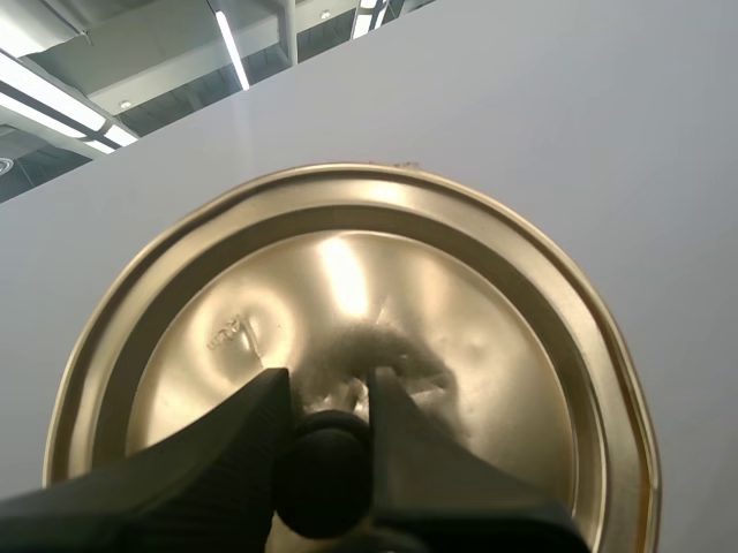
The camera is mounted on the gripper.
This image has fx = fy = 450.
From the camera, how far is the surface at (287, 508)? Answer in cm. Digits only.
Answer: 10.6
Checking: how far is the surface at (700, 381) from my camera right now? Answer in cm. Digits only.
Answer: 24.5
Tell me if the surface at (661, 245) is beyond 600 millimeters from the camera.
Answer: No.
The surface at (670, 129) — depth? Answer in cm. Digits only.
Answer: 28.1
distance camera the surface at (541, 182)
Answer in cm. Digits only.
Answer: 27.0
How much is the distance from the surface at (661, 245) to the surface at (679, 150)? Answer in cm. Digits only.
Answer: 6.6
